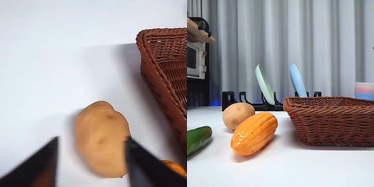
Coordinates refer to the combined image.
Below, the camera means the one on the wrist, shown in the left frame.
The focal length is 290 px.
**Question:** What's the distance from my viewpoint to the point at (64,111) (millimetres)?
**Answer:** 394 mm

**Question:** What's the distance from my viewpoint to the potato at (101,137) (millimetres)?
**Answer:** 316 mm

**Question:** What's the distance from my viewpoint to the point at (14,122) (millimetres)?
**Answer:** 359 mm

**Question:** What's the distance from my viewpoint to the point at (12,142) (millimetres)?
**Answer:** 343 mm

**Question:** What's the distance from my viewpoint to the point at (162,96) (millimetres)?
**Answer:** 398 mm

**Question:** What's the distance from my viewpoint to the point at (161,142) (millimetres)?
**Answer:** 415 mm

